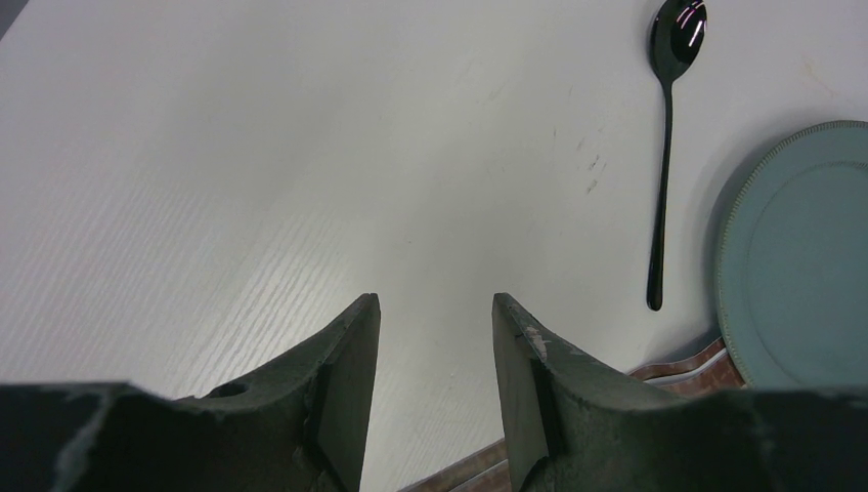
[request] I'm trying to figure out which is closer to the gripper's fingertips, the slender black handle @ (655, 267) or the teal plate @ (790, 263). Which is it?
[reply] The slender black handle.
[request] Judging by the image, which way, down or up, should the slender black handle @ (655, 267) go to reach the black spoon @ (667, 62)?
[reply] Up.
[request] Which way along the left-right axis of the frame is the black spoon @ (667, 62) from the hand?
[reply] Right.
